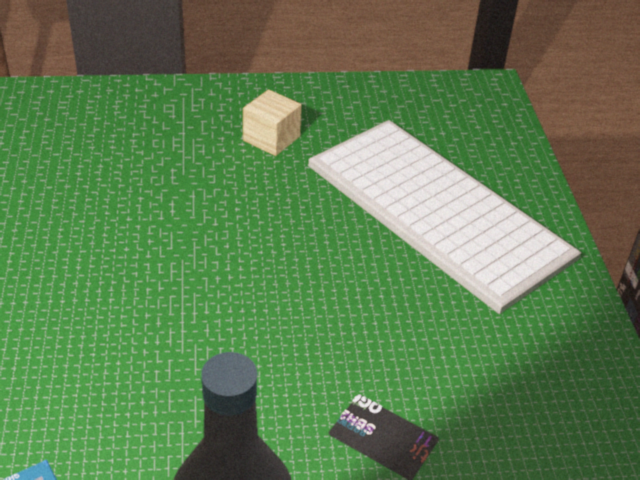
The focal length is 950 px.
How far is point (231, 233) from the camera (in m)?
1.030
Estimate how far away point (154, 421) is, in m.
0.845
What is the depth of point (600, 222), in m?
2.340
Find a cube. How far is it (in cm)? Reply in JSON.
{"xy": [272, 122], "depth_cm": 110.4}
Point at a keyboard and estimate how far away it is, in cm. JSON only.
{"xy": [446, 215], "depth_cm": 104.4}
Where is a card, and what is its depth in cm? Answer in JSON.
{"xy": [384, 437], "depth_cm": 84.4}
